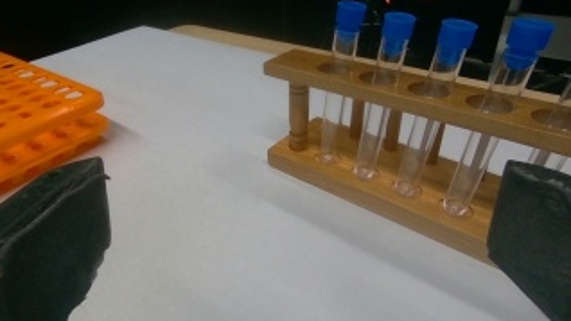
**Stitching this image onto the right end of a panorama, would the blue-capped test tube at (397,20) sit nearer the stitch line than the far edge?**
No

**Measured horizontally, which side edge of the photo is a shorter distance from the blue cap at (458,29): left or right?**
Right

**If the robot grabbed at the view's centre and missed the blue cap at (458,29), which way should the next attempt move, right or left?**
Right

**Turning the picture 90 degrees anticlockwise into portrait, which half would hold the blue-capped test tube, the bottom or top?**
Top

